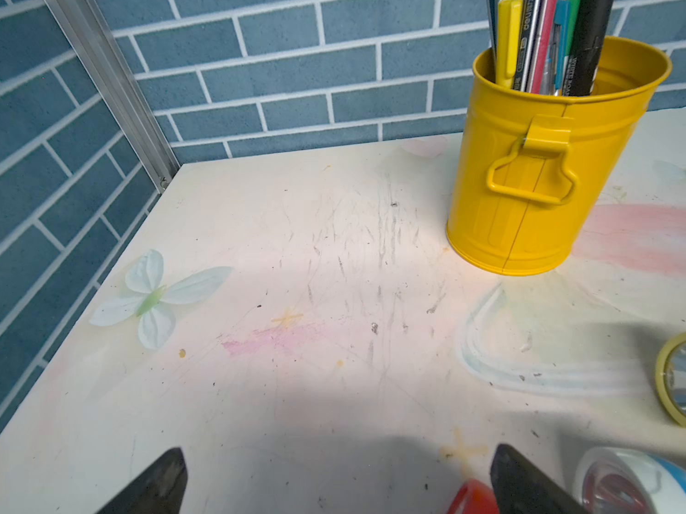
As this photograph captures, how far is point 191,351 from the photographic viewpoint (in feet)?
0.721

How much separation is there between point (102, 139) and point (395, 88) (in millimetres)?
360

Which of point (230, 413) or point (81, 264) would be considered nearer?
point (230, 413)

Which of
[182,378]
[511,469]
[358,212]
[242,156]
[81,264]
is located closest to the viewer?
[511,469]

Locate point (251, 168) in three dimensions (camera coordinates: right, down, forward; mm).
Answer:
(-116, -103, 391)

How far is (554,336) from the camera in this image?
0.640 feet

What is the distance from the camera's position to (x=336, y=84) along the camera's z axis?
0.386m

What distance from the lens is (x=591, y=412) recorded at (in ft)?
0.539

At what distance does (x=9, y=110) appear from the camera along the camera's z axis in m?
0.287

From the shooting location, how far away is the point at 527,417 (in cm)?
16.6

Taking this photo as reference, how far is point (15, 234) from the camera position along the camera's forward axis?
11.02 inches

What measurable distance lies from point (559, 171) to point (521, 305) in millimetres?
85

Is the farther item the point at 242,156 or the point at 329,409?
the point at 242,156

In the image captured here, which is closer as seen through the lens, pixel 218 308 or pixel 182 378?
pixel 182 378

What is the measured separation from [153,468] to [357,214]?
9.81 inches

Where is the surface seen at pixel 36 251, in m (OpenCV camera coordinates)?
(-0.299, -0.005, 0.297)

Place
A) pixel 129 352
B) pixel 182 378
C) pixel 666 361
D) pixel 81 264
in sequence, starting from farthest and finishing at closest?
pixel 81 264
pixel 129 352
pixel 182 378
pixel 666 361

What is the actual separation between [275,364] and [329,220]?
5.64 inches

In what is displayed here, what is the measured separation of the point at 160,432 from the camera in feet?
0.599

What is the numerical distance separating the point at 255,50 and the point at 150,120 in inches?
6.81

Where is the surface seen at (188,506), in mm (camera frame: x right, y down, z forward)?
(-81, 123, 155)

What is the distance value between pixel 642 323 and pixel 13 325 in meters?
0.491

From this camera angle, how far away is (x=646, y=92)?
148 mm
